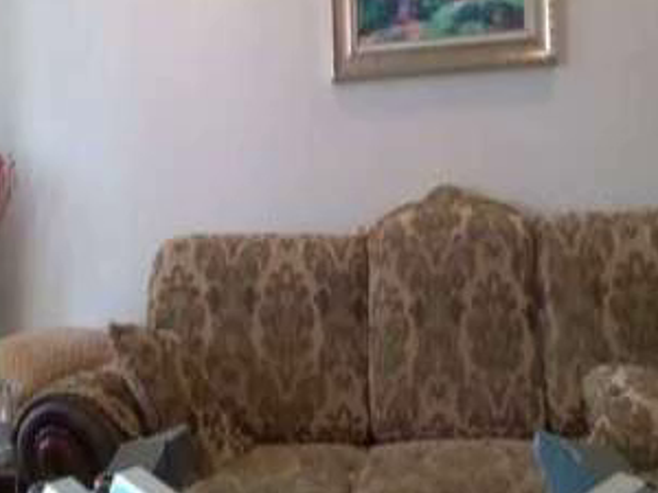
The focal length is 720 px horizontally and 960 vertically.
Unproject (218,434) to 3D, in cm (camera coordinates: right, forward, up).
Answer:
(-30.9, 199.1, -39.4)

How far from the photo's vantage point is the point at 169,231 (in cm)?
265.0

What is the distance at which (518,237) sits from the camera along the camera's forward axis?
222.9cm

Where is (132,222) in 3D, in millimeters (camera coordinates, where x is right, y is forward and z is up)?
(-742, 2676, 69)

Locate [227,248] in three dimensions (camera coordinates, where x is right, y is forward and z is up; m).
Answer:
(-0.336, 2.345, -0.004)

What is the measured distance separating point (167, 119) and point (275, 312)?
77.6cm

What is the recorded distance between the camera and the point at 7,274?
9.008 ft

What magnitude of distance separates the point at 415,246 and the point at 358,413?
1.414 feet

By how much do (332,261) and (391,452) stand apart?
0.518m

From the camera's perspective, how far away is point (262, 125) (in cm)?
261.0

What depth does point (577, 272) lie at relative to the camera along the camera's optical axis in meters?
2.157

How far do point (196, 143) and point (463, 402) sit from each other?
1213 mm

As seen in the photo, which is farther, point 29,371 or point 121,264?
point 121,264

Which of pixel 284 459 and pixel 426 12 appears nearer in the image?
pixel 284 459

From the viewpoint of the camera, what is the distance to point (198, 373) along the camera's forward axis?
2.031 metres

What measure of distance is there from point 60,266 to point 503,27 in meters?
1.781

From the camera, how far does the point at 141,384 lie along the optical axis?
6.082ft

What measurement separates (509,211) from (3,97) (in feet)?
6.397

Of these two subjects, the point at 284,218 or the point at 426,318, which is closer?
the point at 426,318

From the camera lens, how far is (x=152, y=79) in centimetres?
266.5

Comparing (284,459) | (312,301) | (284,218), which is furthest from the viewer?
(284,218)

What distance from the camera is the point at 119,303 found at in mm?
2679

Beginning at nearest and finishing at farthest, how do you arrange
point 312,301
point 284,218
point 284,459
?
point 284,459 → point 312,301 → point 284,218
